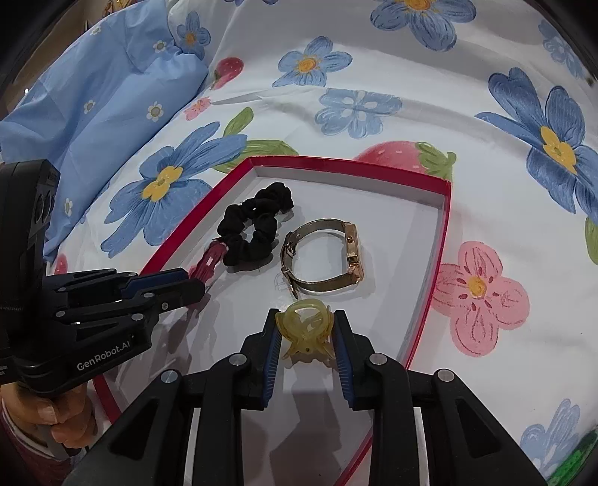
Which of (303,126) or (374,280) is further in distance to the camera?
(303,126)

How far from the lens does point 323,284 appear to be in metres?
0.141

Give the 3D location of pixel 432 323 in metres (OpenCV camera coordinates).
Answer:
(0.077, 0.040, 0.118)

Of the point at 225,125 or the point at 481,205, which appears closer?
the point at 481,205

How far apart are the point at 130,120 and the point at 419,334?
2.097 feet

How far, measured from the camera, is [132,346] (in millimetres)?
85

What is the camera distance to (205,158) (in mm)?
286

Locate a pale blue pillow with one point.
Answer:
(93, 94)

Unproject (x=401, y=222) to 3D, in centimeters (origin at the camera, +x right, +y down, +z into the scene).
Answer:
(7.5, -2.6, 16.5)

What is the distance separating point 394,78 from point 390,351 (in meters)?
0.343

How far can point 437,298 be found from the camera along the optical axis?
12.5cm

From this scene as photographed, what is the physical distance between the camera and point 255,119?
12.12 inches

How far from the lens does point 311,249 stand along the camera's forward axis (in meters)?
0.171

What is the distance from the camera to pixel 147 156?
0.366m

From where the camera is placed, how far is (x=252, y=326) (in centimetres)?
14.7

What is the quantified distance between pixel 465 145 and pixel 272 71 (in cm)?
36.6

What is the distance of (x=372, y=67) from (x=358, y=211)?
0.872 feet

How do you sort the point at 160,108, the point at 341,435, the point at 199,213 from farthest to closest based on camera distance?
the point at 160,108
the point at 199,213
the point at 341,435
